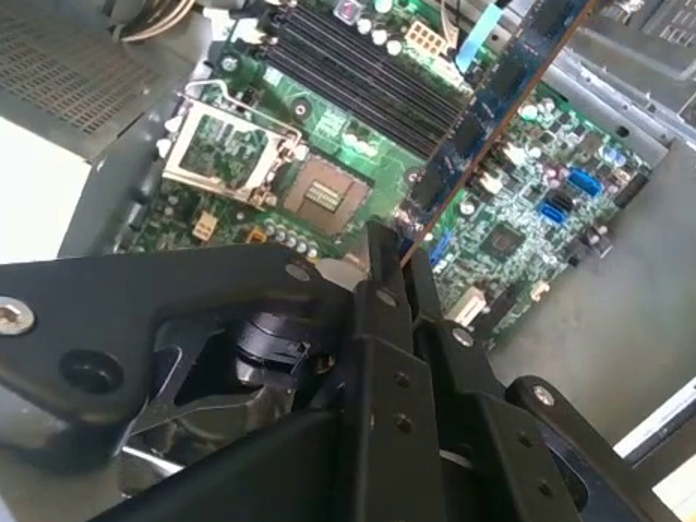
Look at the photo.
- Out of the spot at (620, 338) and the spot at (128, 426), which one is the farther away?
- The spot at (620, 338).
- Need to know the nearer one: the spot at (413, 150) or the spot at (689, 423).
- The spot at (689, 423).
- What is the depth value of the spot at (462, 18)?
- 31.1 cm.
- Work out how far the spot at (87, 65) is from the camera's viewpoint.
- 25.6 cm.
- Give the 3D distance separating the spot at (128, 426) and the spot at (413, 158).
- 28.9 cm.
